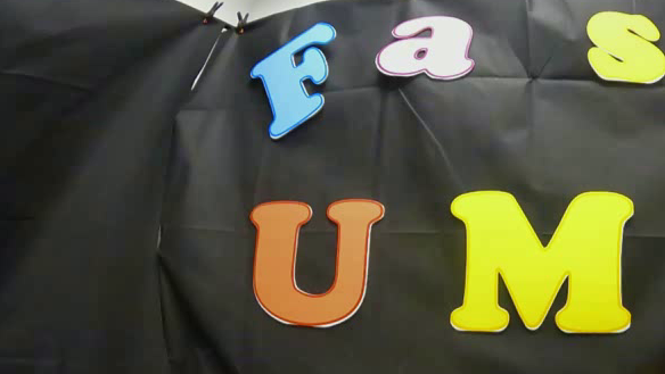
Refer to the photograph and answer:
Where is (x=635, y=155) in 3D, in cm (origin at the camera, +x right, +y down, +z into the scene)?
(51.4, -10.0, 47.5)

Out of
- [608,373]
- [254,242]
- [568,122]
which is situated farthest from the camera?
[254,242]

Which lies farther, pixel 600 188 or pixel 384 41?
pixel 384 41

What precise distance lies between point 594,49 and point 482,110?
30.7cm

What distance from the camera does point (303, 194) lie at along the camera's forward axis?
0.754 metres

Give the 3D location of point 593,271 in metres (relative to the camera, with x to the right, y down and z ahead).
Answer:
(0.412, 0.141, 0.449)

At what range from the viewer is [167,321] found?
2.489ft

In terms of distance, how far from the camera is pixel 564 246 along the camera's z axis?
0.484 meters

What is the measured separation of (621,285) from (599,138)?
311 mm

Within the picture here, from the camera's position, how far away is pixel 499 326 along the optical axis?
49.8cm

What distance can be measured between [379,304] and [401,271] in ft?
0.260

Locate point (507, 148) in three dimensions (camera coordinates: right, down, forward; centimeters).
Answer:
(30.4, -9.0, 59.4)

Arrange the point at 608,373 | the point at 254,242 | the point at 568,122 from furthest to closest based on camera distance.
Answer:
1. the point at 254,242
2. the point at 568,122
3. the point at 608,373

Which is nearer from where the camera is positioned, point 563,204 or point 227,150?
point 563,204

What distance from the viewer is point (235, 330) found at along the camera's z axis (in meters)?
0.723

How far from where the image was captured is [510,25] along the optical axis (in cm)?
68.3

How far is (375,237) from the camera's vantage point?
664mm

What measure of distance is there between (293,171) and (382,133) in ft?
0.669

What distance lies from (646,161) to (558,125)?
18.1cm

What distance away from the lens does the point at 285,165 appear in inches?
31.00

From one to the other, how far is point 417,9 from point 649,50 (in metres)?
0.540

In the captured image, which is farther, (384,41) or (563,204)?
(384,41)

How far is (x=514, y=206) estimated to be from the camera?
1.805 feet
